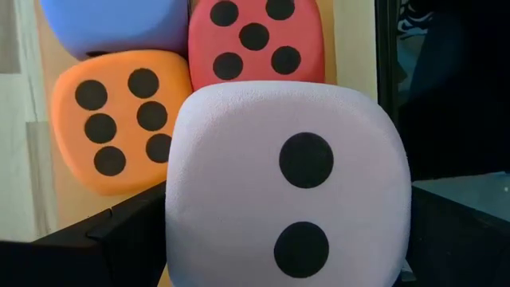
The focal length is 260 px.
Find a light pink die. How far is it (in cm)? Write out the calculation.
Position in the image: (288, 185)
Opposite edges: (166, 184), (409, 184)
Size in the image = 409 - 166 = 243 px
Real size: about 8.0 cm
Depth = focal length * real size / size in the image = 260 * 8.0 / 243 = 8.6 cm
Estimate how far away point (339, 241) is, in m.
0.084
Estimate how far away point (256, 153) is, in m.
0.083
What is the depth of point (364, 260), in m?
0.084
